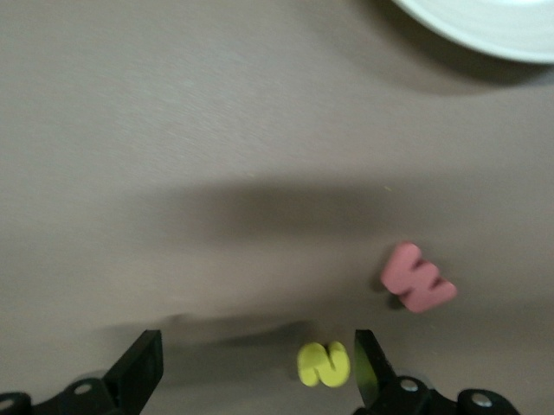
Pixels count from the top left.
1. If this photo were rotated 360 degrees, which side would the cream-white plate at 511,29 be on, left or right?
right
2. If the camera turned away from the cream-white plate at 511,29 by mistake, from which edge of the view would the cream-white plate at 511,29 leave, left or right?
right
